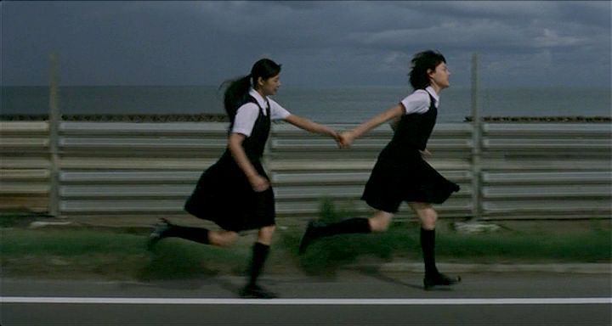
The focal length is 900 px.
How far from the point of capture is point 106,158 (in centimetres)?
998

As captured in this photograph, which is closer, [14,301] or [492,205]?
[14,301]

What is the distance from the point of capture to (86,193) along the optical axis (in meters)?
9.89

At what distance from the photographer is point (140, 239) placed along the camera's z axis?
26.7 feet

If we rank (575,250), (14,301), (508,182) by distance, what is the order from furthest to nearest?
(508,182) → (575,250) → (14,301)

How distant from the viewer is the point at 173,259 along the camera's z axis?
7.20 meters

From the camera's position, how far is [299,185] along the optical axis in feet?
32.3

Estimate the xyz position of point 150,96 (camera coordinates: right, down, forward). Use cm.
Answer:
(-333, -142, 1922)

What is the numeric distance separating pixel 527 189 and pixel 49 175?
5245 mm

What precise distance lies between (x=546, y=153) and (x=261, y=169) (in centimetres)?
468

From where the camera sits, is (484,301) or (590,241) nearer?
(484,301)

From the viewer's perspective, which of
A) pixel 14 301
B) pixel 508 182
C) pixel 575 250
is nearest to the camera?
pixel 14 301

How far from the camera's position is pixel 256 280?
638cm

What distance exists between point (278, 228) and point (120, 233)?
1.69m

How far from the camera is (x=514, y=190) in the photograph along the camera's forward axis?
32.2 ft

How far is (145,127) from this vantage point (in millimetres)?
9984

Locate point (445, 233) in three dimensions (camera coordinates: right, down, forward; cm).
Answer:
(135, 68, 868)

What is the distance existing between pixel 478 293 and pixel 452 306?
17.7 inches

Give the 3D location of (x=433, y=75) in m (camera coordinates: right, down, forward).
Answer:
(0.92, -0.63, 6.48)

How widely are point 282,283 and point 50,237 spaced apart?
2546 millimetres

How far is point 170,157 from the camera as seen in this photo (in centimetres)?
995

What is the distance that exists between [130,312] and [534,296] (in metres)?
2.86

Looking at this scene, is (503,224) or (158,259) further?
(503,224)
